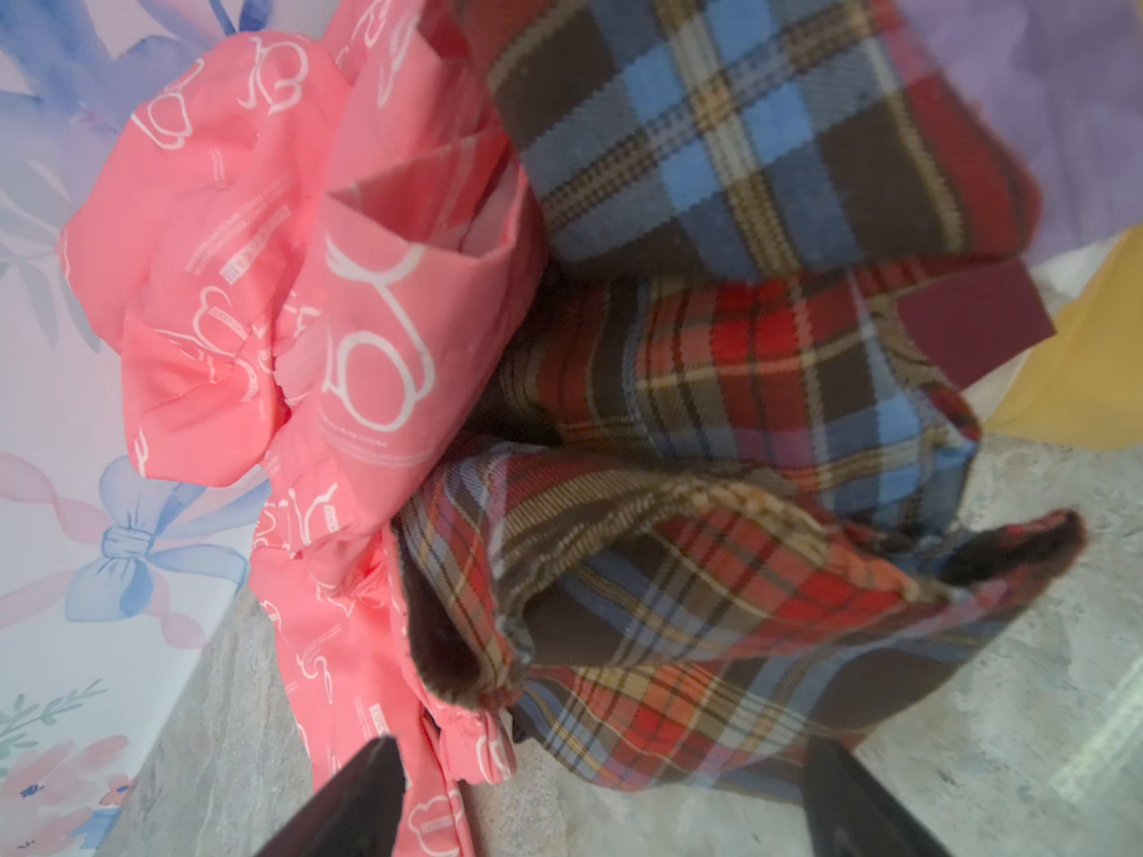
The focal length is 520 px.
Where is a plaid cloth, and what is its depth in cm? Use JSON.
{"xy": [712, 131], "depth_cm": 7.3}
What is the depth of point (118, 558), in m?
0.390
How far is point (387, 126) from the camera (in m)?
0.107
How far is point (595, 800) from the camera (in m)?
0.255
